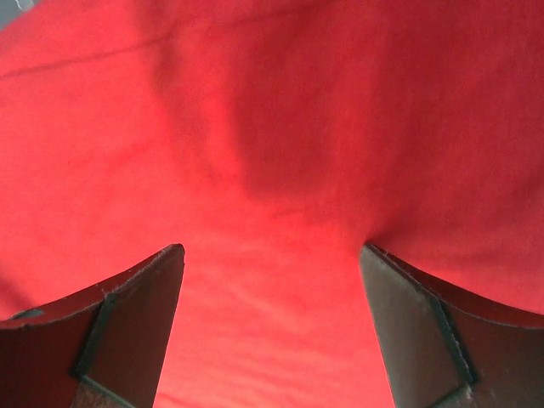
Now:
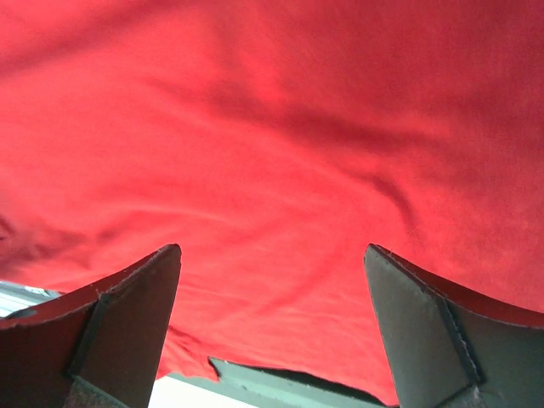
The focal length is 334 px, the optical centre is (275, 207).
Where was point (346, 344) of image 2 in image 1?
out of view
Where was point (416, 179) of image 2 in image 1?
hidden
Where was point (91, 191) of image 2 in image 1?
hidden
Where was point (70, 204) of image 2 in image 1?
hidden
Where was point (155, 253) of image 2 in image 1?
on the gripper
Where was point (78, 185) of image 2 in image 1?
hidden
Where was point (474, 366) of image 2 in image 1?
on the gripper
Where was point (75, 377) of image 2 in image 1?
on the gripper
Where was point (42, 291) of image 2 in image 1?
hidden
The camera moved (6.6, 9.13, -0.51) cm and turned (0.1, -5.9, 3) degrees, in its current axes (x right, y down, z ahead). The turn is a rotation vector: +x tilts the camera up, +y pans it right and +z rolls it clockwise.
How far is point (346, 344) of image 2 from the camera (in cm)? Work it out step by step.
Match in image 1: out of view, so can't triangulate
Depth ≈ 28.9 cm
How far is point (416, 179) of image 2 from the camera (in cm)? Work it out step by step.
Match in image 1: hidden, so can't triangulate
Depth ≈ 16.5 cm
